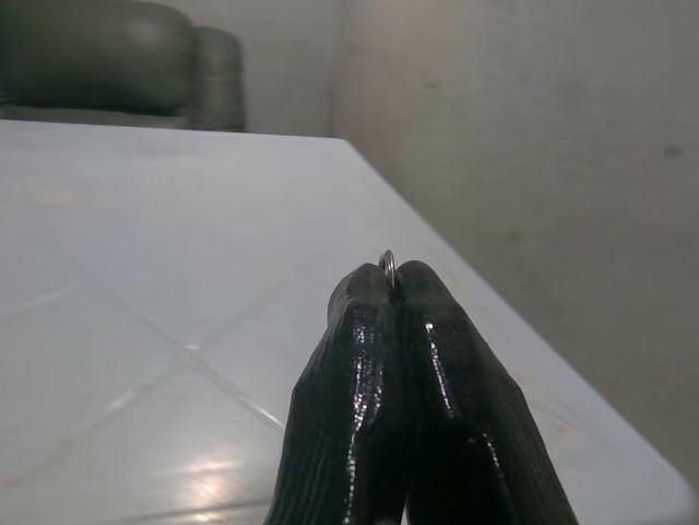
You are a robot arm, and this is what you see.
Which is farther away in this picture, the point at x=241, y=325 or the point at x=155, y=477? The point at x=241, y=325
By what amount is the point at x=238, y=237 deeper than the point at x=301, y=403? Approx. 13.7 inches
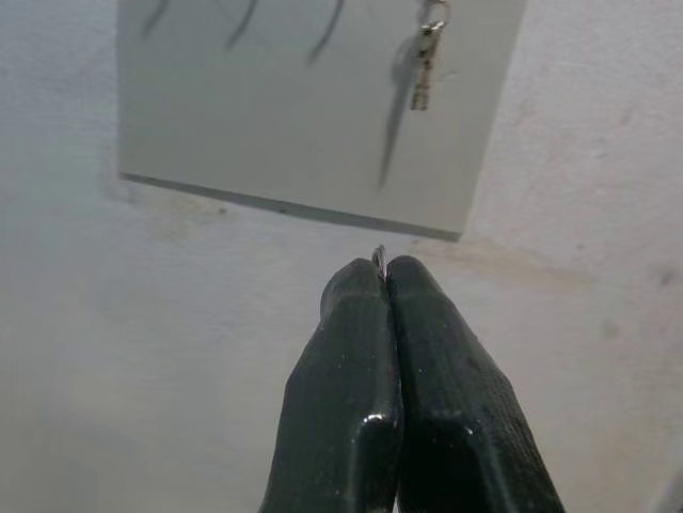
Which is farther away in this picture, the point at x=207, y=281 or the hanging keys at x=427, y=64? The point at x=207, y=281
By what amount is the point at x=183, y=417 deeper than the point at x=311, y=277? Approx. 2.7 inches
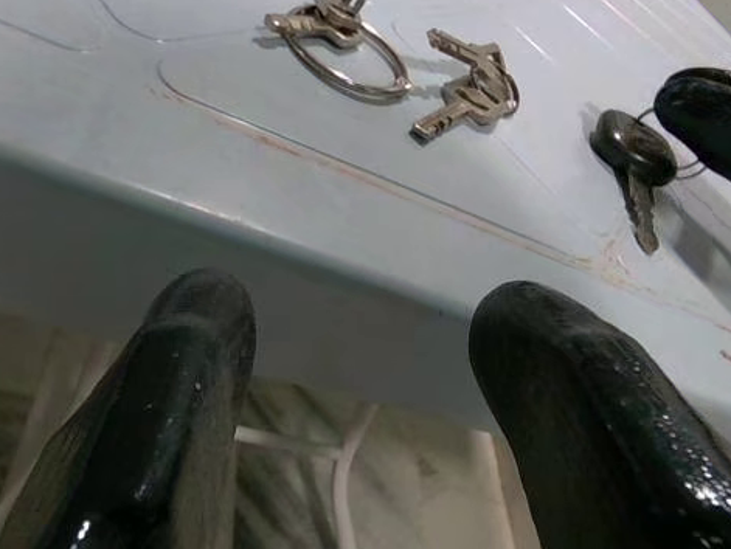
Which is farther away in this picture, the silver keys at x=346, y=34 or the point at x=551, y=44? The point at x=551, y=44
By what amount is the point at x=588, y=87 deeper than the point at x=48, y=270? Approx. 6.8 inches
